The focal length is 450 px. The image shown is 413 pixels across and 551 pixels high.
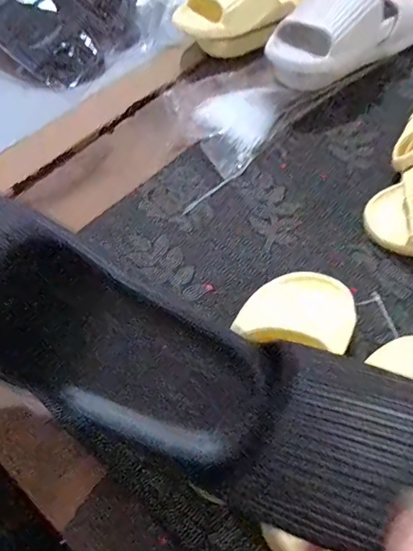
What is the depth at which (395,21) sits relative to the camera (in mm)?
702

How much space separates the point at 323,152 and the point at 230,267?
0.225 meters

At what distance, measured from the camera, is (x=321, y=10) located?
657mm

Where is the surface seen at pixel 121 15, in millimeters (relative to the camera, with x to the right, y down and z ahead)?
(-135, -391, 735)

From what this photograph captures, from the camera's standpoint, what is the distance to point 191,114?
0.622 metres

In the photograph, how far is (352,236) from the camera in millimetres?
558

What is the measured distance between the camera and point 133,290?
0.897 feet

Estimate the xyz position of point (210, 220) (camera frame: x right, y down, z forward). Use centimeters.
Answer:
(0.2, -6.3, 56.1)

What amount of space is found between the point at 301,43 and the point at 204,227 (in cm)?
27.5

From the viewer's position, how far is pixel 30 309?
0.865ft

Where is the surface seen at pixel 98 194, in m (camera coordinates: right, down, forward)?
(-0.145, -0.105, 0.605)

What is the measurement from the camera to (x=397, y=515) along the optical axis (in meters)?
0.244

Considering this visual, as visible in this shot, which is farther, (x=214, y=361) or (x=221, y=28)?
(x=221, y=28)

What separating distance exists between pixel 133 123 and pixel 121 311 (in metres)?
0.429

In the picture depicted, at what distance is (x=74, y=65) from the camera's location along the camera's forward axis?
68.0 cm

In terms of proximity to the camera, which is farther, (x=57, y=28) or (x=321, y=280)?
(x=57, y=28)

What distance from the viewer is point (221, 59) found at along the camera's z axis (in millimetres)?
752

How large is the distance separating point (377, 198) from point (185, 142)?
9.83 inches

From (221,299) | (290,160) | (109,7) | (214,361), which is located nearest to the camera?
(214,361)

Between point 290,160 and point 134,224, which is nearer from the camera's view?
point 134,224

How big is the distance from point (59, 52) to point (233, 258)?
1.328 feet

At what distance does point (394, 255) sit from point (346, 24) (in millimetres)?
308

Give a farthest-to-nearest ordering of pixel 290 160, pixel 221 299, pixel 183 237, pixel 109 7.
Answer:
pixel 109 7 > pixel 290 160 > pixel 183 237 > pixel 221 299
